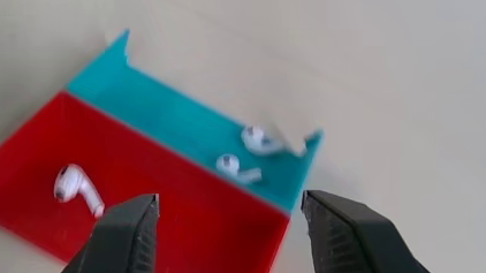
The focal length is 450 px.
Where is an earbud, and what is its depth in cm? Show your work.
Position in the image: (73, 183)
Endpoints: (57, 177), (100, 198)
Span in the image = sqrt((100 - 57)^2 + (198 - 177)^2) = 48 px
Real span: about 2.6 cm
Depth = focal length * real span / span in the image = 450 * 2.6 / 48 = 24.4 cm
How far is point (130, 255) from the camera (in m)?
0.07
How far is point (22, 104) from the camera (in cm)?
26.9
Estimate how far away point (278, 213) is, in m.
0.24
